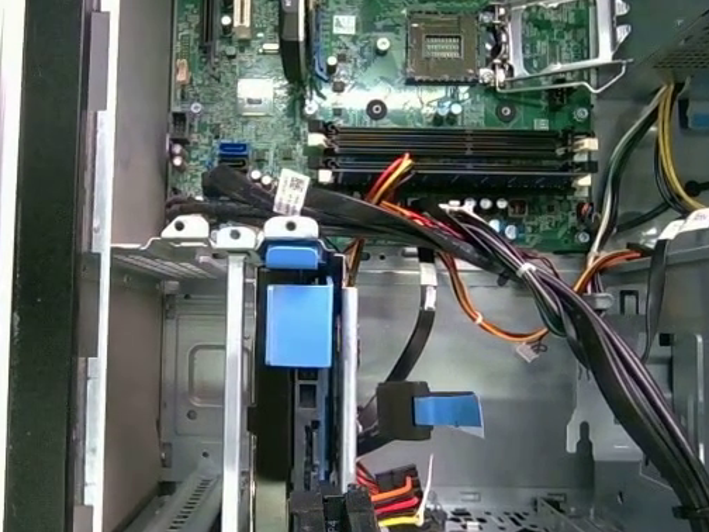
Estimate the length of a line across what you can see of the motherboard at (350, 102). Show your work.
Real span ≈ 24.2 cm
Endpoints: (172, 102), (591, 102)
Apparent span = 591 - 172 = 419 px
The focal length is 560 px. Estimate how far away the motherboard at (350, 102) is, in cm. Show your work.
Depth = focal length × real span / apparent span = 560 × 24.2 / 419 = 32.3 cm
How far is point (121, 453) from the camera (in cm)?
24.7
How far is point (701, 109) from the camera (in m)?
0.329
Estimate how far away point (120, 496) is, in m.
0.240
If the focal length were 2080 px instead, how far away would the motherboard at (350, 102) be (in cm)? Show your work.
Depth = focal length × real span / apparent span = 2080 × 24.2 / 419 = 120.1 cm
